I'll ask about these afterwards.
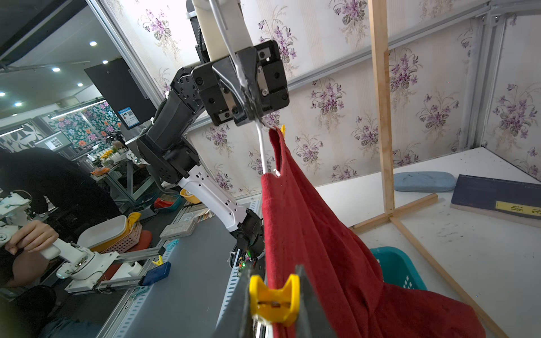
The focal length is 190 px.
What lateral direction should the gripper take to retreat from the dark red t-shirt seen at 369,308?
left
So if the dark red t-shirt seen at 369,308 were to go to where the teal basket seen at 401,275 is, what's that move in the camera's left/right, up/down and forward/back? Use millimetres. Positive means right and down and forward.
+102, -4, +79
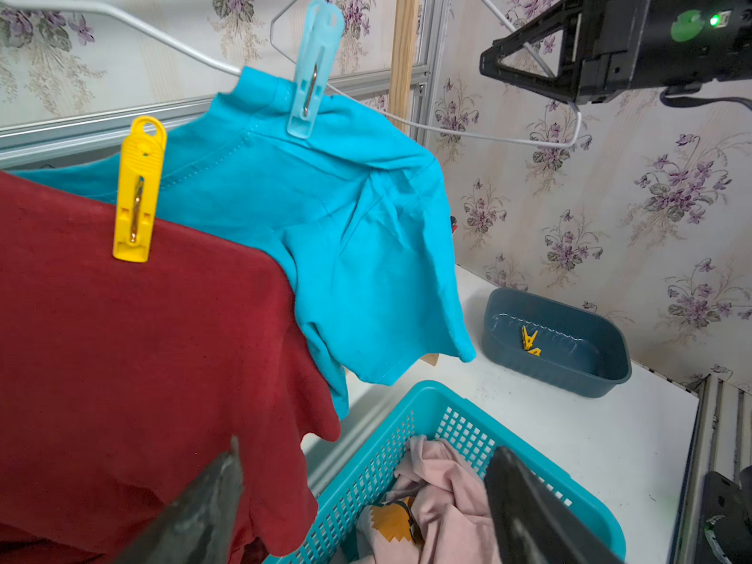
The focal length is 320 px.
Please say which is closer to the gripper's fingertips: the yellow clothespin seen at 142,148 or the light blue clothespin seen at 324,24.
yellow clothespin
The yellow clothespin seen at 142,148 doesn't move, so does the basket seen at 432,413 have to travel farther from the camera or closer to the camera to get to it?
closer
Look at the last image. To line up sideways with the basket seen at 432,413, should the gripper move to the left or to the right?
right
